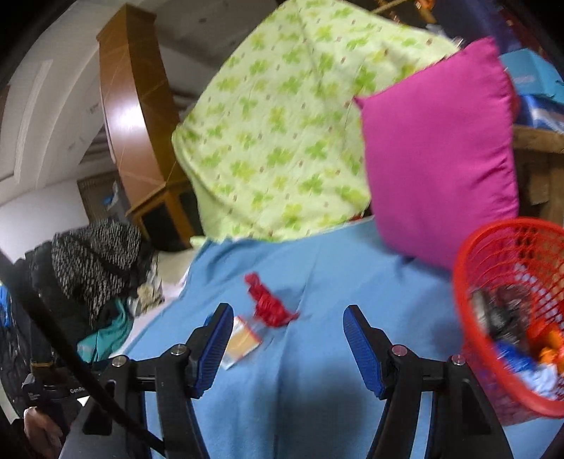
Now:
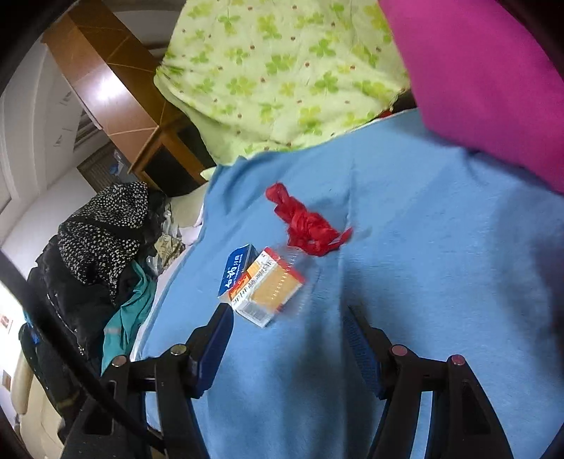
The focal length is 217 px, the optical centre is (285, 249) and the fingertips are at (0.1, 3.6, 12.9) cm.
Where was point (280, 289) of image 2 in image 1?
[243, 344]
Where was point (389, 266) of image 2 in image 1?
[319, 339]
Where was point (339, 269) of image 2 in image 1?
[285, 338]
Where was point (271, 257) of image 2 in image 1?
[240, 322]
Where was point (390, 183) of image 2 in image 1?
[336, 282]
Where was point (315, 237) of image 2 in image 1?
[273, 314]
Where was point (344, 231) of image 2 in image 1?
[294, 313]
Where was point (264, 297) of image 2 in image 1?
[231, 347]
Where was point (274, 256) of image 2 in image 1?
[242, 322]
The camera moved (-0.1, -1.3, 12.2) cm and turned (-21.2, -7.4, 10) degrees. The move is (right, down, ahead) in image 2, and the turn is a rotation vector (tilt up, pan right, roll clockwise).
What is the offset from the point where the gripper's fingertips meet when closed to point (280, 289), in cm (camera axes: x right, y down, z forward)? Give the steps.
Match in image 1: (243, 344)
Lens distortion: too large to triangulate
Depth by eye ≈ 24.6 cm
Right of the camera = (x − centre x) × depth / focal length = (280 − 285) × 24.6 / 217 = -0.6 cm
Down from the camera = (y − centre y) × depth / focal length = (289 − 249) × 24.6 / 217 = 4.5 cm
Offset = (right, down, depth) − fingertips = (-0.6, 4.5, 24.6) − (0.1, 3.6, 12.9) = (-0.7, 0.9, 11.7) cm
Between the fingers? no
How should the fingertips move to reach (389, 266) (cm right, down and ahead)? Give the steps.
Match in image 1: (319, 339)
Lens distortion: too large to triangulate
Depth by eye ≈ 20.7 cm
Right of the camera ≈ 10.8 cm
Down from the camera ≈ 1.7 cm
Offset = (right, down, depth) − fingertips = (10.8, 1.7, 20.7) − (0.1, 3.6, 12.9) = (10.7, -1.9, 7.8) cm
Between the fingers? no
